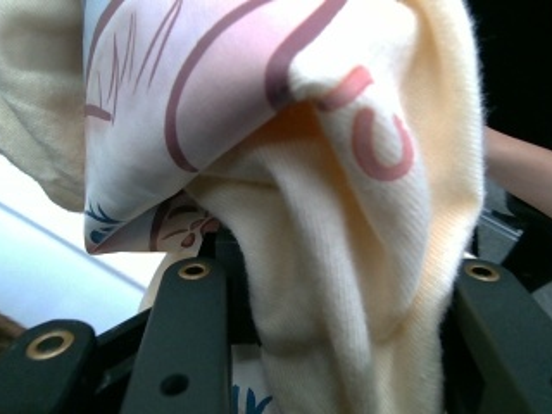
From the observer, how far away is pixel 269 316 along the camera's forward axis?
0.076m

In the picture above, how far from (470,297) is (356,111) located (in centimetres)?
4.0

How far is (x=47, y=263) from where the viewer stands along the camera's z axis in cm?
36.7

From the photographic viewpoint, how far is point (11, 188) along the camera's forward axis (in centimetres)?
39.8

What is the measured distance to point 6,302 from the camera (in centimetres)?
34.1

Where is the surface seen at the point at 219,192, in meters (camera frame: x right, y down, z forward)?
(-0.012, -0.003, 0.077)

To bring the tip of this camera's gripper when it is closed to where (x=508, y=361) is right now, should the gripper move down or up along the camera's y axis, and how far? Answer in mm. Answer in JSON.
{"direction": "down", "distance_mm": 20}

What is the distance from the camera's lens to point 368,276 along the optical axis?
6.8cm

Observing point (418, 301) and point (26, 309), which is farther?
point (26, 309)

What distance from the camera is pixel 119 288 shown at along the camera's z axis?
14.53 inches

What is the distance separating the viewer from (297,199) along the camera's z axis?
66 millimetres

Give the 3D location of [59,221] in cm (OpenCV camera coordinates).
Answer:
(-22.7, 1.5, 39.1)

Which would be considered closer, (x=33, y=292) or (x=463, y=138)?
(x=463, y=138)

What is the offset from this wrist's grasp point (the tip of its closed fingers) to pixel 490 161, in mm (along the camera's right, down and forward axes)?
(229, -53, 303)

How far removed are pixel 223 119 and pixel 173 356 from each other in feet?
0.124

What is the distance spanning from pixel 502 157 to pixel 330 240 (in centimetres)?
42.2

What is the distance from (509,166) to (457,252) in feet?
1.346

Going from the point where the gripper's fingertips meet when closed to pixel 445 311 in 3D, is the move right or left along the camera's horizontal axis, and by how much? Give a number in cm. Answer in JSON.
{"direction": "right", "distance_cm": 2.2}

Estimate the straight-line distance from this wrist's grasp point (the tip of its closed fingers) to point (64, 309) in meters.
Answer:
0.329

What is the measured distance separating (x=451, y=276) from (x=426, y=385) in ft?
0.067

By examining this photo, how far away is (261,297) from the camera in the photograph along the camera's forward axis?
0.251ft

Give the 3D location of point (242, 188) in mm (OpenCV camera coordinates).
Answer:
(-7, -4, 76)

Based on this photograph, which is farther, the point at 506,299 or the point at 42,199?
the point at 42,199

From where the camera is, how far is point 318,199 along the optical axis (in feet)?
0.215
